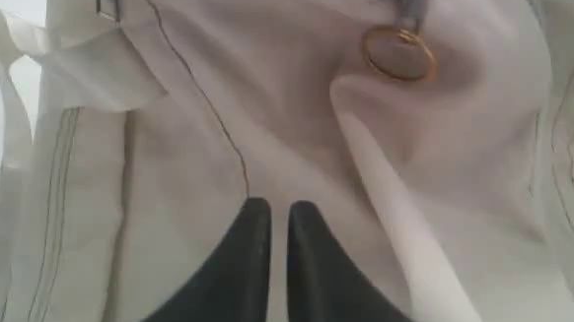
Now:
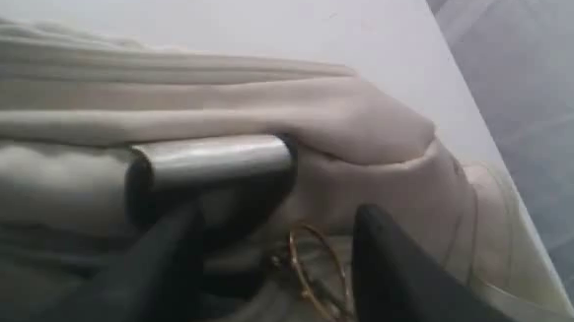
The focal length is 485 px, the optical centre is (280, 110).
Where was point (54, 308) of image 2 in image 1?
on the gripper
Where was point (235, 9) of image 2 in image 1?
out of view
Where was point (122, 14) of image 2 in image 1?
out of view
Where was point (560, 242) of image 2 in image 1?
out of view
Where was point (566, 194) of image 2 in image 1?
out of view
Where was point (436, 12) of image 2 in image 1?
out of view
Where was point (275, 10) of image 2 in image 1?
out of view
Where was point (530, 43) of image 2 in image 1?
out of view
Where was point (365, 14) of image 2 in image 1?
out of view
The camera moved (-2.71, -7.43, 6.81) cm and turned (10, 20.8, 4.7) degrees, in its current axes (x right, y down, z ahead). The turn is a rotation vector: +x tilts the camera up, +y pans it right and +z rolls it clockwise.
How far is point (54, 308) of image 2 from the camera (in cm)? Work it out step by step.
Match in image 1: it moves with the camera, so can't triangulate
Depth by eye ≈ 6.9 cm
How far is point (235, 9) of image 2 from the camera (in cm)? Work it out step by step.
Match in image 1: out of view, so can't triangulate
Depth by eye ≈ 44.2 cm
